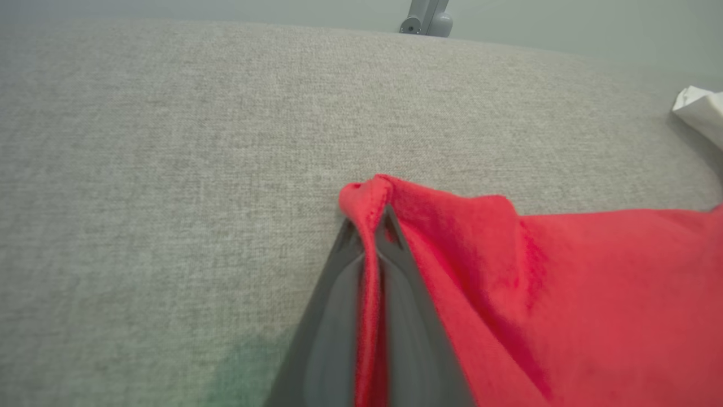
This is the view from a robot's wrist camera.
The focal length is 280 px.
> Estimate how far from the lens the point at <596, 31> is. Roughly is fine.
53 centimeters
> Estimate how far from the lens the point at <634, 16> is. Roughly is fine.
51 centimeters
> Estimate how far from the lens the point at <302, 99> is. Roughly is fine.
13 centimeters
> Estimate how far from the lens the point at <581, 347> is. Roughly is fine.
9 centimeters
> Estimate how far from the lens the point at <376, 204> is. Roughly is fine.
10 centimeters
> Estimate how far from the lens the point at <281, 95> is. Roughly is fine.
13 centimeters
